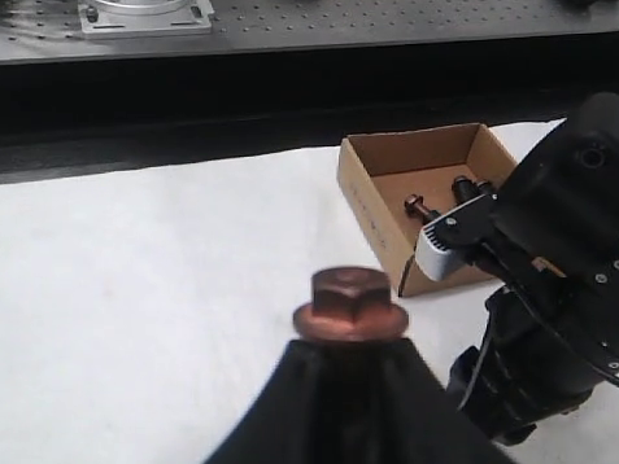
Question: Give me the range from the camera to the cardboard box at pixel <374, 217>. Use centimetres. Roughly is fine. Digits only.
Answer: 53

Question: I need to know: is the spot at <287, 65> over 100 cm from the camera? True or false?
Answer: false

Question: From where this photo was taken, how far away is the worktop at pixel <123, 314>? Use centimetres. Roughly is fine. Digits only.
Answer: 47

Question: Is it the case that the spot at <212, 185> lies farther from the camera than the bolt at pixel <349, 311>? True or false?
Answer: true

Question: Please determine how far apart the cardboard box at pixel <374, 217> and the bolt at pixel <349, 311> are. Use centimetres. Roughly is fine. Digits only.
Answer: 43

